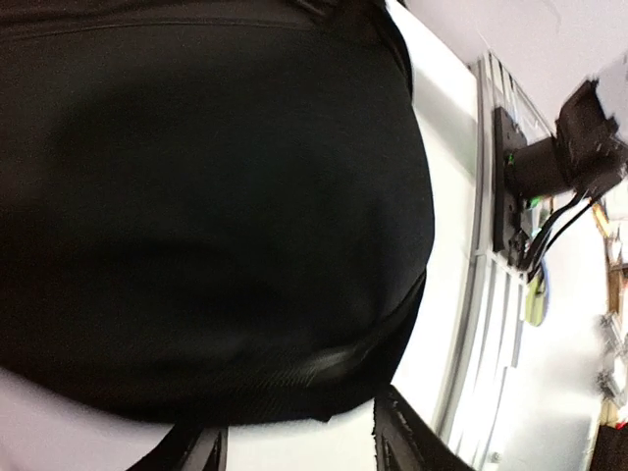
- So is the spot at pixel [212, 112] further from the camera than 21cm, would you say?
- No
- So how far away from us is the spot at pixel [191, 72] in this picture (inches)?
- ~6in
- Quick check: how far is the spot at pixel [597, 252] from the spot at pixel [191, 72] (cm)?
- ~77cm
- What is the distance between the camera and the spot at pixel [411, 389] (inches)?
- ~8in
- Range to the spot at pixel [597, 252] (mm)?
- ~514mm
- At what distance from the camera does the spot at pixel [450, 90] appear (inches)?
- ~13in
